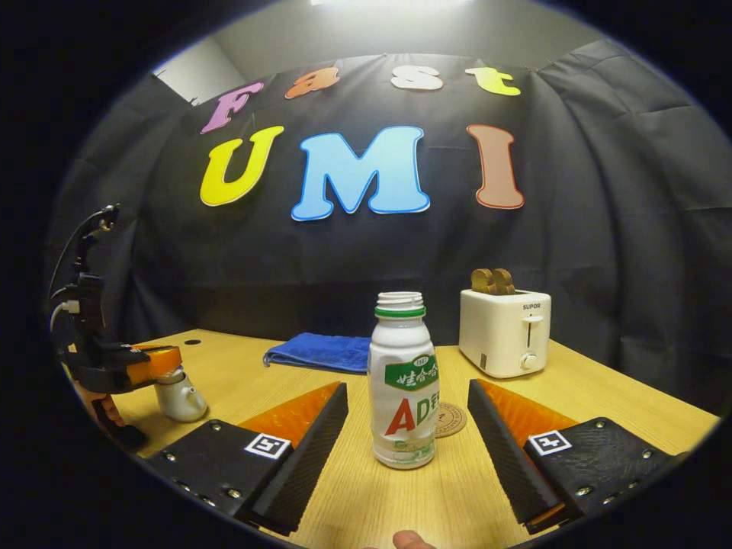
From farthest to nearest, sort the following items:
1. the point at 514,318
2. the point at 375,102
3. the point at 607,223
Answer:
the point at 375,102, the point at 607,223, the point at 514,318

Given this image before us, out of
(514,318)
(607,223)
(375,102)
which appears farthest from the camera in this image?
(375,102)

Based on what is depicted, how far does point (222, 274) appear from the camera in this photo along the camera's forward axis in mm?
665

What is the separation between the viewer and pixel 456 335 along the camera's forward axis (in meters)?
0.567

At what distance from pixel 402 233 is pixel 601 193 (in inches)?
26.03

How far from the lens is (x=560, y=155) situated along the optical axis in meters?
0.484

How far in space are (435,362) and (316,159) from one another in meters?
0.649

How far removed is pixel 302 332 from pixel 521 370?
54.5 cm

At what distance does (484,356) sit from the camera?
14.40 inches

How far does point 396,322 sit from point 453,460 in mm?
188

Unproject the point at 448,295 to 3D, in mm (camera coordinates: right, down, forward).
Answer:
(201, 58, 567)

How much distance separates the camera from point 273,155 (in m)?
0.633

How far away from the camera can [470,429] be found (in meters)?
0.222

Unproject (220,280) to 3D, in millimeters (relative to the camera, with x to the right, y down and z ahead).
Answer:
(-457, 19, 665)

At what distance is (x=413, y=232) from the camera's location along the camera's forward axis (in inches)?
22.50

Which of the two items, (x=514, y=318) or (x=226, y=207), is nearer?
(x=514, y=318)

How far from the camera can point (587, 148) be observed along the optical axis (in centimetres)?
44.0

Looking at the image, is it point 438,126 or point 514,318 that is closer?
point 514,318

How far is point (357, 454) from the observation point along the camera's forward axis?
19.8 cm

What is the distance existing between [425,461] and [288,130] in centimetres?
92.4

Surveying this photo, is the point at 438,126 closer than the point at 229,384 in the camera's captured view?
No

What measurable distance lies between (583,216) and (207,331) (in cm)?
125.9

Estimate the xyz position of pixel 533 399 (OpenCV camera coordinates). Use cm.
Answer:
(23.6, 21.2, 25.0)
